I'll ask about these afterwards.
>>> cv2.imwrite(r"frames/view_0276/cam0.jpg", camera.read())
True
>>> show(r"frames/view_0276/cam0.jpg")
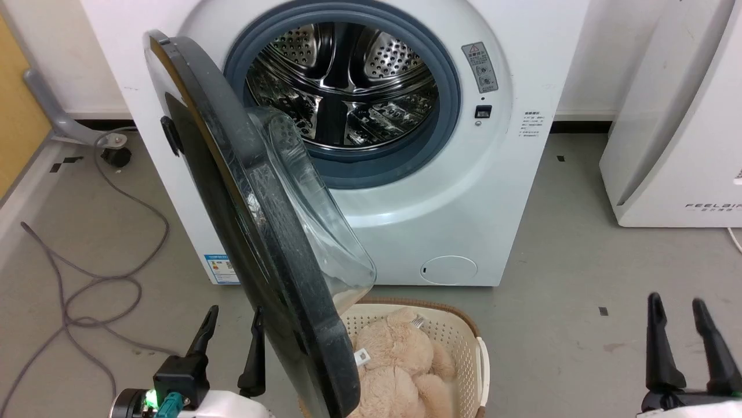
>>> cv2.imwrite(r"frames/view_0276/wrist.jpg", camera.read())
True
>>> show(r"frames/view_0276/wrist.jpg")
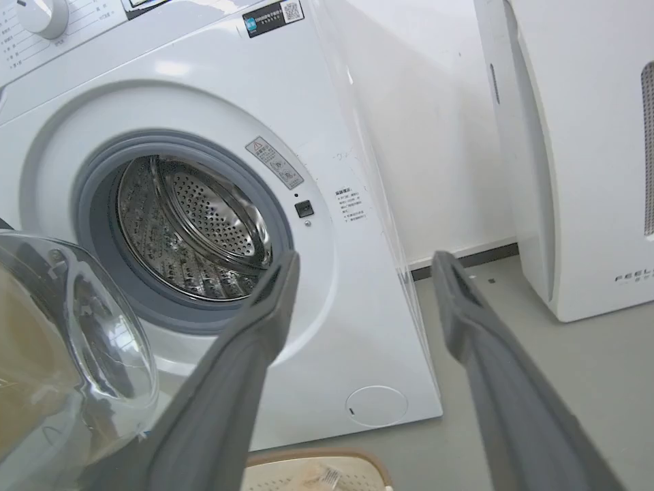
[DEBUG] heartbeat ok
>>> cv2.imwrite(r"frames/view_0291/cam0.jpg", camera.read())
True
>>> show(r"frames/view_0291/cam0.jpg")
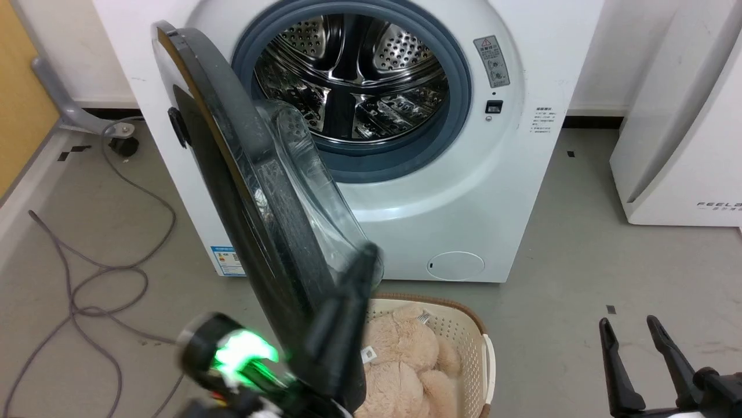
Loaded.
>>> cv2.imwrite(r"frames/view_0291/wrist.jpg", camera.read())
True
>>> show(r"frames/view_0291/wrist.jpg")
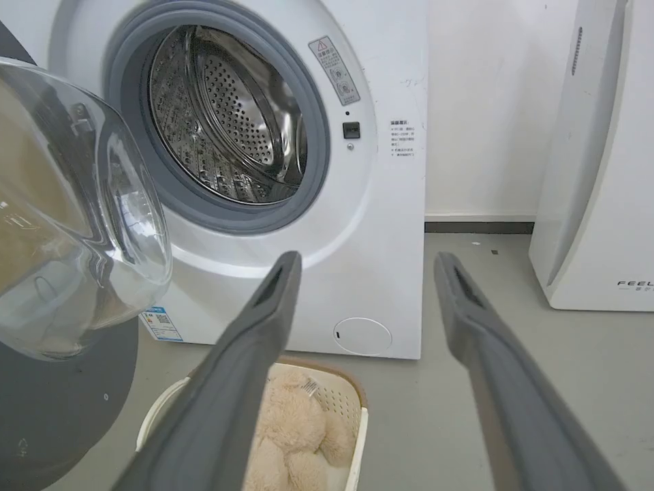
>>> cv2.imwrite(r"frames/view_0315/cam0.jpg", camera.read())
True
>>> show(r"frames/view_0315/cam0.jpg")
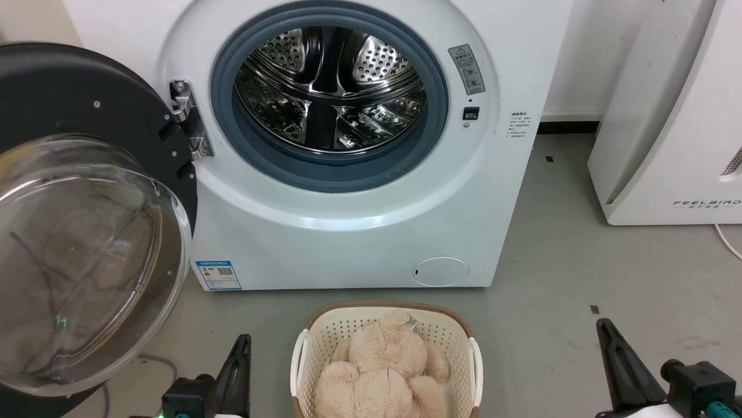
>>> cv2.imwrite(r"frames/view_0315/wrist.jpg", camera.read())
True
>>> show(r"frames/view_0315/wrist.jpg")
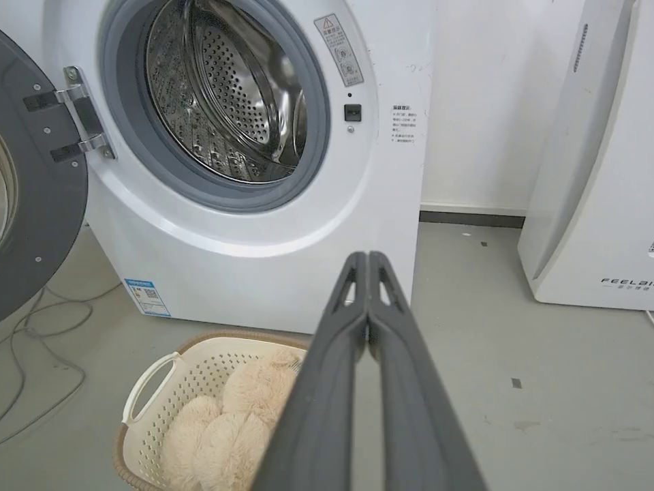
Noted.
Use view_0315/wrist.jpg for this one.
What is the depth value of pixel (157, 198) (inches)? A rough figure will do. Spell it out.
Twenty-four inches
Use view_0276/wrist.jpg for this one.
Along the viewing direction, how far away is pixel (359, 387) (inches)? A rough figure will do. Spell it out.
Twenty-four inches
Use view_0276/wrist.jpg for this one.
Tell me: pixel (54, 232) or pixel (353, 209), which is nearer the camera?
Pixel (353, 209)
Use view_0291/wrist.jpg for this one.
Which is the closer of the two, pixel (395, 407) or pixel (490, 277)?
Pixel (395, 407)
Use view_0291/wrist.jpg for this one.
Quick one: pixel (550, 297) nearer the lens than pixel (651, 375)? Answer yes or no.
No
